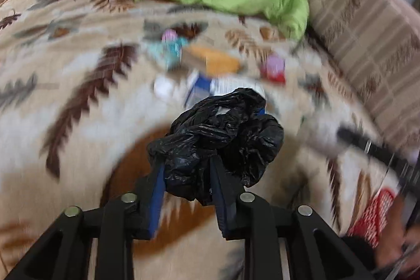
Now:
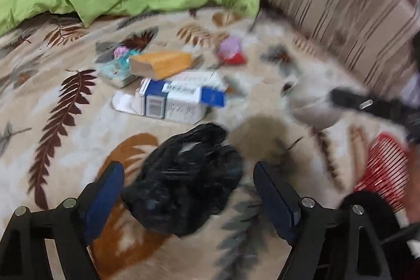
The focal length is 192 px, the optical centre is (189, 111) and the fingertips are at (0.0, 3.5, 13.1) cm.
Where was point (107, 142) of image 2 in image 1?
[141, 125]
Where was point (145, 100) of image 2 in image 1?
[189, 94]
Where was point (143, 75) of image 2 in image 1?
[191, 67]
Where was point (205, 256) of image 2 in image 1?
[211, 262]
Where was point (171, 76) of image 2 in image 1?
[218, 76]
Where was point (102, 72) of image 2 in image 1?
[148, 52]
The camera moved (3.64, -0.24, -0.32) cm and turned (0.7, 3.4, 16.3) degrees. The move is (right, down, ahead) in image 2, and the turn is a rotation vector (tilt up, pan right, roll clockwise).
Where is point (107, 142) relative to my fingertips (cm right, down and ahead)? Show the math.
In image 1: (141, 125)
Lens distortion: too large to triangulate
Depth ~ 20.8 cm
Right of the camera ~ -9.5 cm
Down from the camera ~ 3.6 cm
From the fingertips = (right, down, depth) - fingertips = (-9.5, 3.6, 20.8) - (0.0, 3.5, 13.1) = (-9.5, 0.1, 7.7) cm
Would the fingertips close on that exact spot? no
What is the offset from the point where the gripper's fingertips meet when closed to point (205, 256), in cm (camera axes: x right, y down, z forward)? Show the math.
In image 1: (211, 262)
Lens distortion: too large to triangulate
Depth ~ 13.5 cm
Right of the camera ~ 1.4 cm
Down from the camera ~ 13.0 cm
From the fingertips = (right, down, depth) - fingertips = (1.4, 13.0, 13.5) - (0.0, 3.5, 13.1) = (1.4, 9.5, 0.4) cm
Would the fingertips close on that exact spot? no
